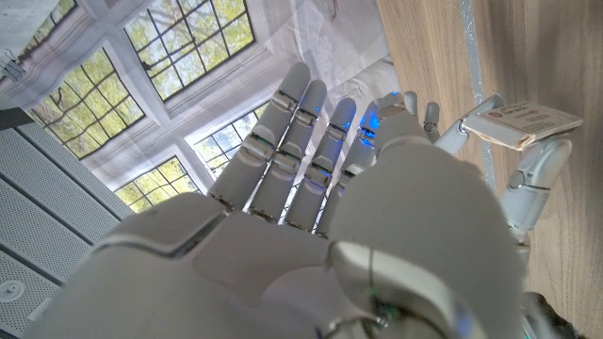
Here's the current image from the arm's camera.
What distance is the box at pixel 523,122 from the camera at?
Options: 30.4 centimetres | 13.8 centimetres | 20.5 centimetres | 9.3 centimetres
13.8 centimetres
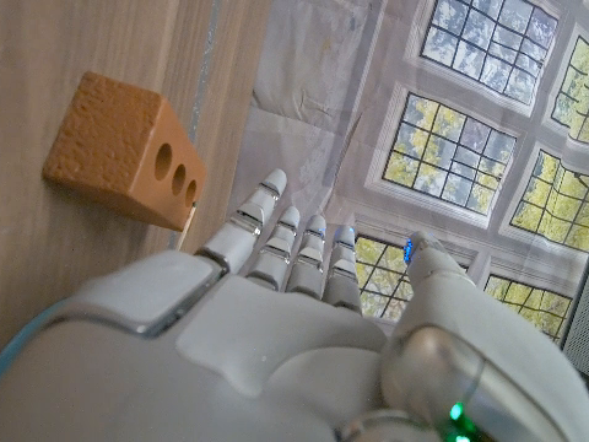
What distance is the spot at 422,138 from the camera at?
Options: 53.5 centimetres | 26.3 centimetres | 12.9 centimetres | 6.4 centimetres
53.5 centimetres
